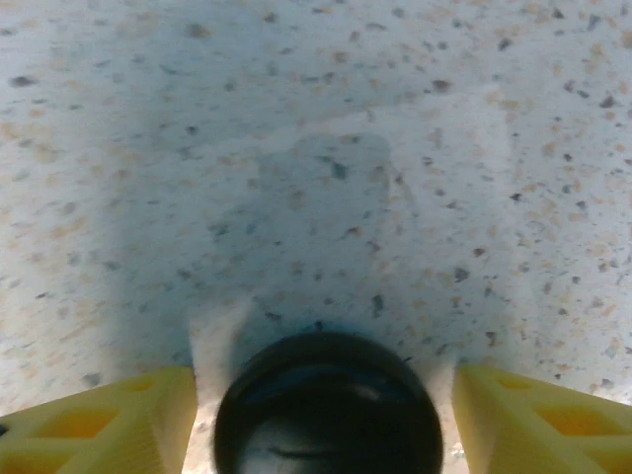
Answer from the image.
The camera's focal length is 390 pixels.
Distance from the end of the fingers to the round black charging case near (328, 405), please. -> 2.0 centimetres
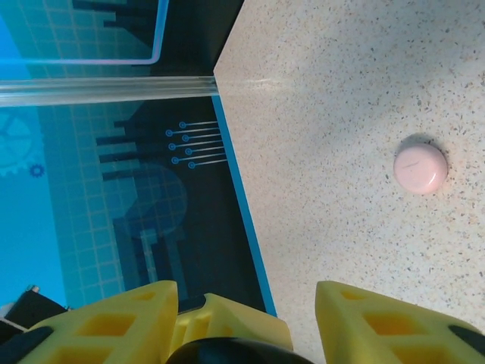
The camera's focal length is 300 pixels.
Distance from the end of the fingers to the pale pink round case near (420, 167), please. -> 25.1 centimetres
